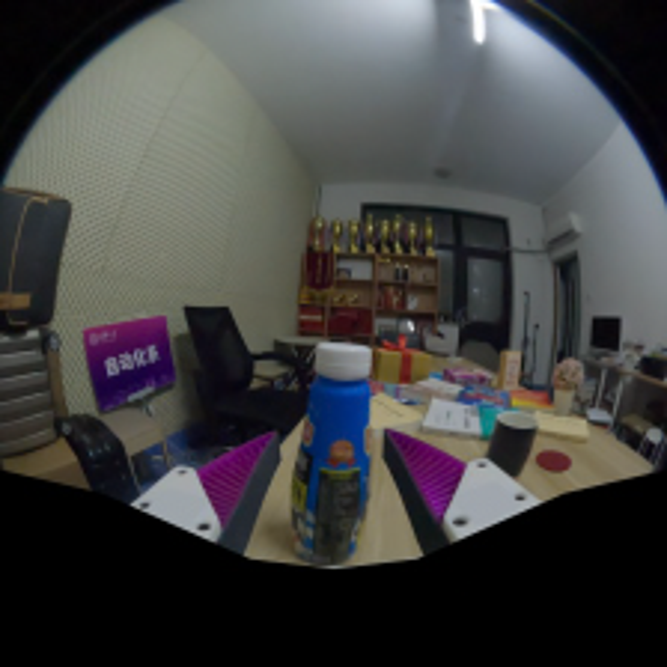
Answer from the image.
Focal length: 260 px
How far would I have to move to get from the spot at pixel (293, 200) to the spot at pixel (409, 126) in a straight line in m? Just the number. 1.68
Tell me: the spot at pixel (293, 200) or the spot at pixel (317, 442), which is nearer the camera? spot at pixel (317, 442)
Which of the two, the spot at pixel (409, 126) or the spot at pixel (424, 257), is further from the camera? spot at pixel (424, 257)
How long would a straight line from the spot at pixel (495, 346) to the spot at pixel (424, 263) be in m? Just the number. 1.70
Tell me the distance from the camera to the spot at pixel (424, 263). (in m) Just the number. 3.35
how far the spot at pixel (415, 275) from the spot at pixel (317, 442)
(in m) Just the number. 3.50
